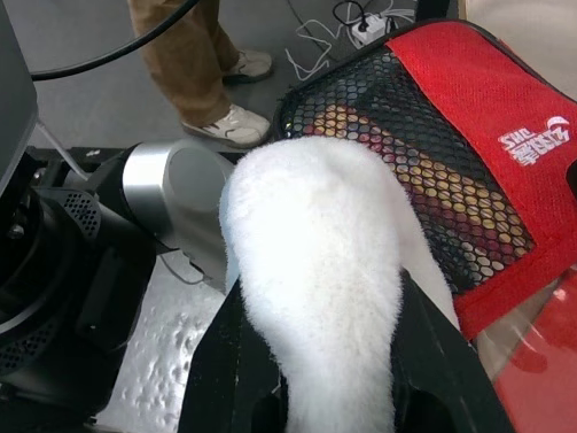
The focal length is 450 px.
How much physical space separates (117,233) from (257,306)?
9.88 inches

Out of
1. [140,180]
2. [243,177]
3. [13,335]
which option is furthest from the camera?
[140,180]

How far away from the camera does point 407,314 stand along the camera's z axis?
0.229 feet

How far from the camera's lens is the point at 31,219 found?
227 mm

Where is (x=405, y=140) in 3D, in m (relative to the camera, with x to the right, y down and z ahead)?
(0.048, -0.031, 0.190)

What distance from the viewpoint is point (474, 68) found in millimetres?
211

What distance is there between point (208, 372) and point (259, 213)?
26 mm

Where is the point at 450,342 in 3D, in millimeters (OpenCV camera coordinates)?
(24, 18, 67)

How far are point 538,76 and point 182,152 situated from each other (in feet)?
0.780

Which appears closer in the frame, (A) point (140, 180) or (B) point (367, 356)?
(B) point (367, 356)

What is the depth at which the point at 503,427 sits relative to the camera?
59mm

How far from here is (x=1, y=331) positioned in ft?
0.742

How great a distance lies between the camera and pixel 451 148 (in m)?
0.187

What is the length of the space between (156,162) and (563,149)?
25.1 centimetres

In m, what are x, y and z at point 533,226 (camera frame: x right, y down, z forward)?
(0.088, 0.004, 0.167)

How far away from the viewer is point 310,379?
6.2 centimetres

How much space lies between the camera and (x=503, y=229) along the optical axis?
0.549 ft

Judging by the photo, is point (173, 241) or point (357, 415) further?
point (173, 241)

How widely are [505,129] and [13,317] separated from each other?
25.3cm

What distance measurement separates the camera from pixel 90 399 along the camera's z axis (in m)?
0.267

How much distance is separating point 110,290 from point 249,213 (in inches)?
8.79

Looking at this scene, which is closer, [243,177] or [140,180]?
[243,177]

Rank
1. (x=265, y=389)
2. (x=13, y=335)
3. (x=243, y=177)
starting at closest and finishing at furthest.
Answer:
(x=265, y=389)
(x=243, y=177)
(x=13, y=335)
